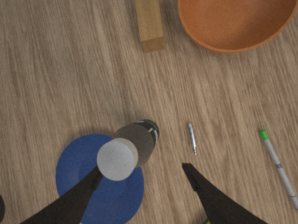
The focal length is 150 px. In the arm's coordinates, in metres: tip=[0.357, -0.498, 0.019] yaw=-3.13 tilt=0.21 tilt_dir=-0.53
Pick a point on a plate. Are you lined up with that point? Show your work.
Plate: at (109, 193)
Spot straight below the gripper: (146, 161)
Gap right in the image: about -0.083 m
Gap up in the image: about -0.097 m
Image right, in the arm's axes = (cos(yaw), sin(yaw)) = (cos(-3.13), sin(-3.13)) = (-1.000, -0.012)
Image up, in the arm's axes = (-sin(yaw), cos(yaw)) = (0.012, -1.000)
Move = gap right * image right + gap up * image up = -0.083 * (-1.000, -0.012) + (-0.097) * (0.012, -1.000) = (0.082, 0.098) m
Target = tip + move = (0.357, -0.498) + (0.082, 0.098) = (0.439, -0.400) m
Distance to move = sqrt(0.082^2 + 0.098^2) = 0.128 m
Lined up (within 0.02 m)? 0.128 >= 0.02, so no
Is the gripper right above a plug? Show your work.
Plug: at (192, 137)
Spot straight below the gripper: (146, 161)
Gap right in the image: about 0.057 m
Gap up in the image: about 0.009 m
Image right, in the arm's axes = (cos(yaw), sin(yaw)) = (cos(-3.13), sin(-3.13)) = (-1.000, -0.012)
Image up, in the arm's axes = (-sin(yaw), cos(yaw)) = (0.012, -1.000)
Move = gap right * image right + gap up * image up = 0.057 * (-1.000, -0.012) + 0.009 * (0.012, -1.000) = (-0.057, -0.010) m
Target = tip + move = (0.357, -0.498) + (-0.057, -0.010) = (0.300, -0.508) m
Distance to move = sqrt((-0.057)^2 + (-0.010)^2) = 0.058 m
Lined up (within 0.02 m)? 0.058 >= 0.02, so no
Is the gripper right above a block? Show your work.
Block: at (148, 16)
Spot straight below the gripper: (146, 161)
Gap right in the image: about -0.007 m
Gap up in the image: about 0.180 m
Image right, in the arm's axes = (cos(yaw), sin(yaw)) = (cos(-3.13), sin(-3.13)) = (-1.000, -0.012)
Image up, in the arm's axes = (-sin(yaw), cos(yaw)) = (0.012, -1.000)
Move = gap right * image right + gap up * image up = -0.007 * (-1.000, -0.012) + 0.180 * (0.012, -1.000) = (0.009, -0.180) m
Target = tip + move = (0.357, -0.498) + (0.009, -0.180) = (0.366, -0.678) m
Distance to move = sqrt(0.009^2 + (-0.180)^2) = 0.180 m
Lined up (within 0.02 m)? 0.180 >= 0.02, so no
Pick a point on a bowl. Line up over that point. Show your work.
Bowl: at (236, 13)
Spot straight below the gripper: (146, 161)
Gap right in the image: about 0.119 m
Gap up in the image: about 0.194 m
Image right, in the arm's axes = (cos(yaw), sin(yaw)) = (cos(-3.13), sin(-3.13)) = (-1.000, -0.012)
Image up, in the arm's axes = (-sin(yaw), cos(yaw)) = (0.012, -1.000)
Move = gap right * image right + gap up * image up = 0.119 * (-1.000, -0.012) + 0.194 * (0.012, -1.000) = (-0.117, -0.195) m
Target = tip + move = (0.357, -0.498) + (-0.117, -0.195) = (0.240, -0.693) m
Distance to move = sqrt((-0.117)^2 + (-0.195)^2) = 0.227 m
Already lined up (within 0.02 m)? 0.227 >= 0.02, so no
